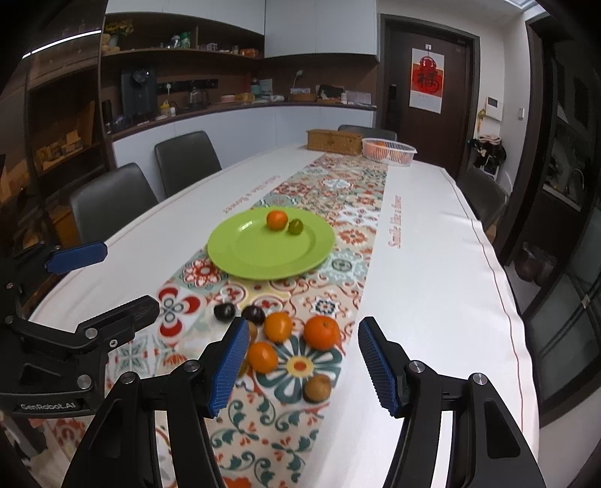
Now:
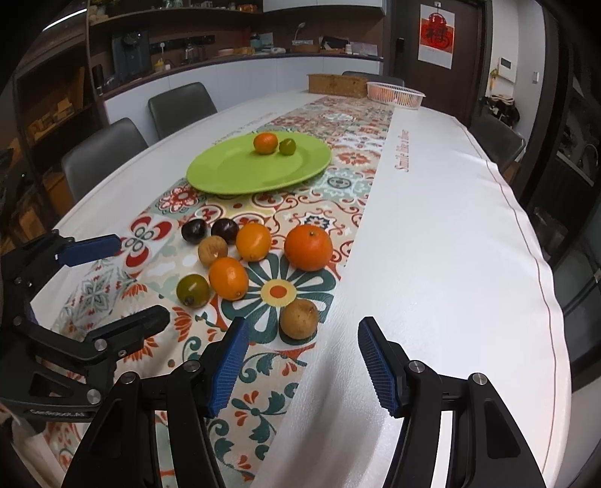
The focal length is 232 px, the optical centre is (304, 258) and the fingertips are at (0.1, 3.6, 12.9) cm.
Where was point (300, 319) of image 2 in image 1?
[321, 389]
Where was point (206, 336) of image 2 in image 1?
[247, 400]
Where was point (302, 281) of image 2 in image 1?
[317, 357]
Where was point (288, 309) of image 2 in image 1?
[311, 382]
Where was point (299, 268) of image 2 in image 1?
[314, 348]
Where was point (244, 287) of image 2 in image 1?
[275, 364]
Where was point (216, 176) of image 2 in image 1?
[235, 256]
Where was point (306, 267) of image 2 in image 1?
[320, 347]
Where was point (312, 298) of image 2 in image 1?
[326, 371]
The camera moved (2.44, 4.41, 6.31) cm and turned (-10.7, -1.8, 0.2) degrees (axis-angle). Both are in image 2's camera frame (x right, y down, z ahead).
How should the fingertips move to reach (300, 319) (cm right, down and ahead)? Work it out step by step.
Match in image 1: (321, 389)
Lens distortion: too large to triangulate
Depth ~ 14.5 cm
Right of the camera = (x - centre x) * depth / focal length = (300 - 304) * 14.5 / 232 = -0.2 cm
Down from the camera = (y - centre y) * depth / focal length = (319 - 258) * 14.5 / 232 = 3.8 cm
Offset = (right, down, depth) - fingertips = (-0.2, 3.8, 14.5) - (0.1, 3.6, 12.9) = (-0.3, 0.2, 1.6) cm
If I closed now, would that point be between the fingertips? maybe
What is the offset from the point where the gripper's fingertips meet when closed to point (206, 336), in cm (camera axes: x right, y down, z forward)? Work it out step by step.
Match in image 1: (247, 400)
Lens distortion: significant, but it mostly cancels in the depth
Without the rotation = (247, 400) rotated by (10.7, 1.8, -0.2) degrees = (260, 345)
Shift in x = 260 - 206 = 54 px
Pixels from centre = 260 - 304 = -44 px
Depth = (focal length * move right - pixels from centre * move ahead) / shift = (232 * 2.44 - (-44) * 6.31) / 54 = (566.08 - (-277.64)) / 54 = 843.72 / 54 = 15.6 cm
Right of the camera ~ -7.3 cm
Down from the camera ~ 5.9 cm
Offset = (right, down, depth) - fingertips = (-7.3, 5.9, 15.6) - (0.1, 3.6, 12.9) = (-7.4, 2.3, 2.7) cm
If I closed now, would that point be between the fingertips? no
